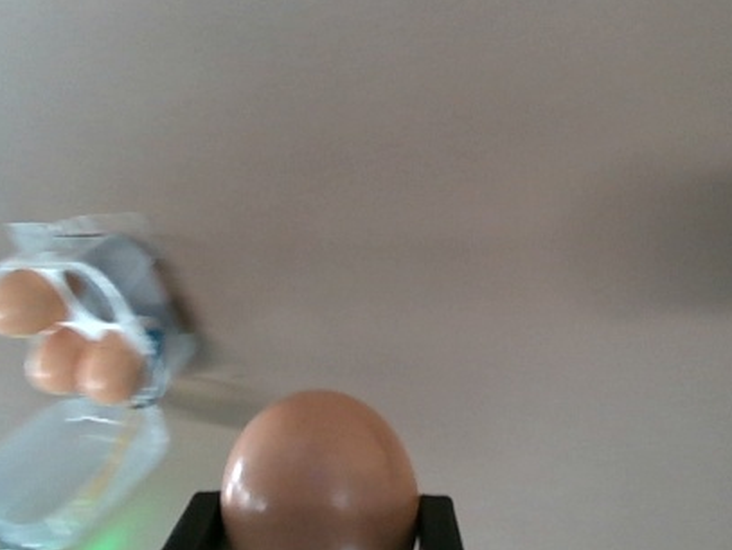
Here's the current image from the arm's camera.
Need depth of point (360, 372) from the camera. No need to be exact.
37 cm.
If I'm looking through this camera, how far away is point (642, 135)? No need to be exact.
23 cm.
How far is point (396, 78) away from point (360, 372)? No need to be exact.
17 cm.
Depth to point (626, 133), please. No need to be exact.
23 cm.
